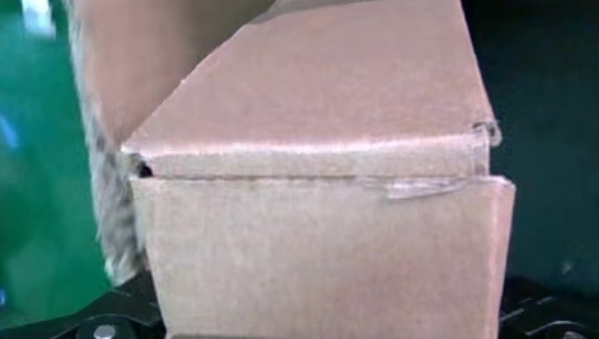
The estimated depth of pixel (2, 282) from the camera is 189.8 centimetres.
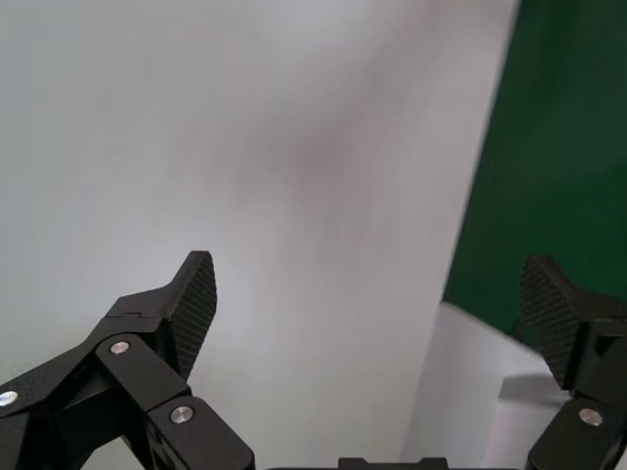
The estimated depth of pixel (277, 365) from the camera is 43.3 centimetres.
